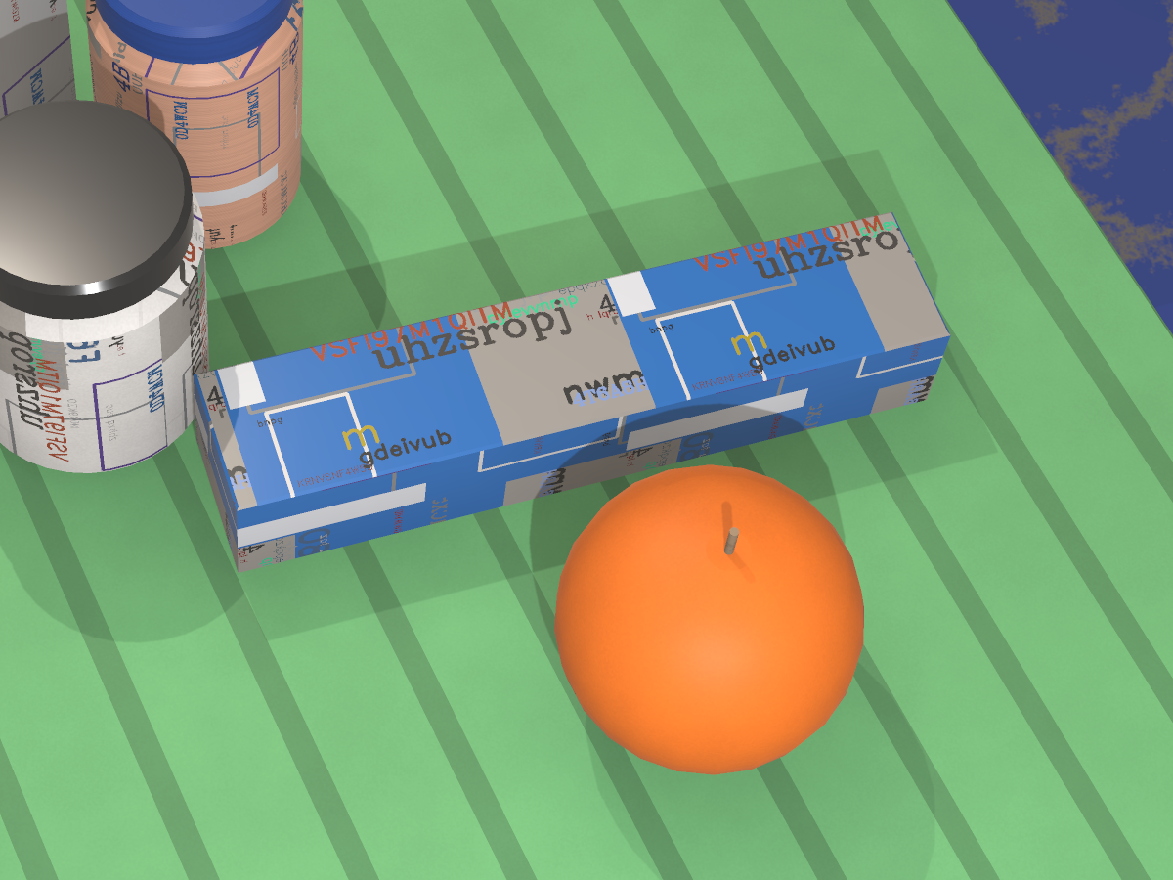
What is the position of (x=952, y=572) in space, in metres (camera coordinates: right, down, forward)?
(0.106, 0.038, 0.811)

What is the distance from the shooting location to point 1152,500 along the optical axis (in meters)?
0.83

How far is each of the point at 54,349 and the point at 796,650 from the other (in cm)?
20.9

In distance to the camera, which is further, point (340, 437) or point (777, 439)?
point (777, 439)

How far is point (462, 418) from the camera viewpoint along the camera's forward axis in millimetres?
779

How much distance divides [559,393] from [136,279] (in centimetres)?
12.7

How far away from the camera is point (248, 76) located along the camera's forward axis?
774mm

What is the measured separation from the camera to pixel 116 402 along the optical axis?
0.77m

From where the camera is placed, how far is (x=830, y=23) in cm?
91.2

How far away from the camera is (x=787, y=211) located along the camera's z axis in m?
0.87

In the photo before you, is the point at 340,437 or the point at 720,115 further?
the point at 720,115

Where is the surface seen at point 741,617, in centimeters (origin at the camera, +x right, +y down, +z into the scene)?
(3.9, 4.5, 71.4)

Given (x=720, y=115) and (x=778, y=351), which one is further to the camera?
(x=720, y=115)

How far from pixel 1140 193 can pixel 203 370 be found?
1.15 meters

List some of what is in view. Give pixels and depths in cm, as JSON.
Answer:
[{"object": "box", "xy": [564, 389], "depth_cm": 78.7}]

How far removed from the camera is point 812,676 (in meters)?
0.72

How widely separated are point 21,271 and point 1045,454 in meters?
0.31

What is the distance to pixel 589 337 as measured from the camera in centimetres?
79.6
